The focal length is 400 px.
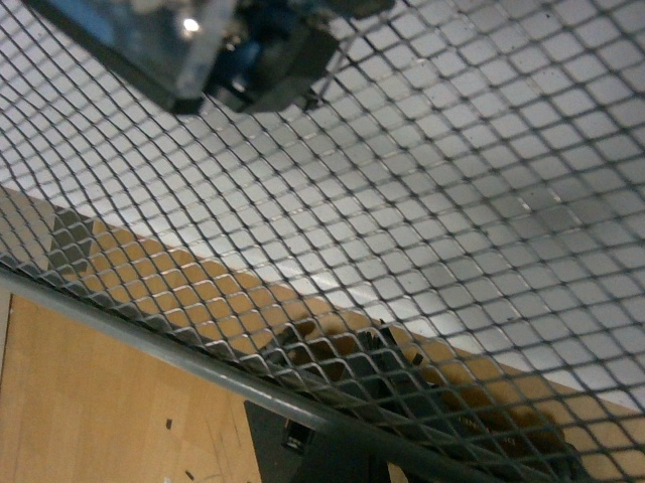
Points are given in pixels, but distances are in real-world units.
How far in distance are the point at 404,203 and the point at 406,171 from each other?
0.012m

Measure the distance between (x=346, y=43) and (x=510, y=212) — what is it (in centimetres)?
7.7

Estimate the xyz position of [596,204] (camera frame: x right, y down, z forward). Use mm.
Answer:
(86, -13, 125)

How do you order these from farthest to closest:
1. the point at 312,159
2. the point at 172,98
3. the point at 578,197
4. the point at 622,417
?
1. the point at 312,159
2. the point at 578,197
3. the point at 622,417
4. the point at 172,98

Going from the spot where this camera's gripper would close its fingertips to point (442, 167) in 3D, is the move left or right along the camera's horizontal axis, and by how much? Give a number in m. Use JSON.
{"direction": "right", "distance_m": 0.034}

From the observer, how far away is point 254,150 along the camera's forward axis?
6.33 inches

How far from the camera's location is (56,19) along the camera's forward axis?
7.5cm

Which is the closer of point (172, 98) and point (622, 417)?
point (172, 98)

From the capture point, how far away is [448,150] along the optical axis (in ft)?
0.450

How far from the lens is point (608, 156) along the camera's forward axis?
0.121 metres

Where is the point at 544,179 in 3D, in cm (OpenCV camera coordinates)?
(7.1, -2.2, 12.8)

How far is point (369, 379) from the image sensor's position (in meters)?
0.079

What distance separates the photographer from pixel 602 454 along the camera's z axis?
77mm

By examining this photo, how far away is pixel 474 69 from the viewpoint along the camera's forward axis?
128 millimetres

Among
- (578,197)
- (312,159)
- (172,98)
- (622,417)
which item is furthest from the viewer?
(312,159)

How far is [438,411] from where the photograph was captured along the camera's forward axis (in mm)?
70

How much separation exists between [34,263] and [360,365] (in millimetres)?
95

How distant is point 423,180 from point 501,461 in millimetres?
101

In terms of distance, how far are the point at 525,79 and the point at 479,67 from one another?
0.048 ft

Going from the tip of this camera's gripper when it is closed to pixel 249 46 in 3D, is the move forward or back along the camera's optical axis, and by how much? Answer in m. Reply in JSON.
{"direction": "back", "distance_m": 0.032}

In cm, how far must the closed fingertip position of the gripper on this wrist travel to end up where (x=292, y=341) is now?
5.3

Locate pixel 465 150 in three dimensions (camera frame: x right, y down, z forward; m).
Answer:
(0.048, -0.033, 0.135)

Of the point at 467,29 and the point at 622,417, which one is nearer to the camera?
the point at 622,417

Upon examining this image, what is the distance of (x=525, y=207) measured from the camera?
13.2cm

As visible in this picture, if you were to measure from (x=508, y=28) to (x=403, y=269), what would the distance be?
0.086m

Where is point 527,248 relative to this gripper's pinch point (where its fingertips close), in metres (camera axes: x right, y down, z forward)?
(0.061, -0.022, 0.033)

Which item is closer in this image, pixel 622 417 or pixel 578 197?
pixel 622 417
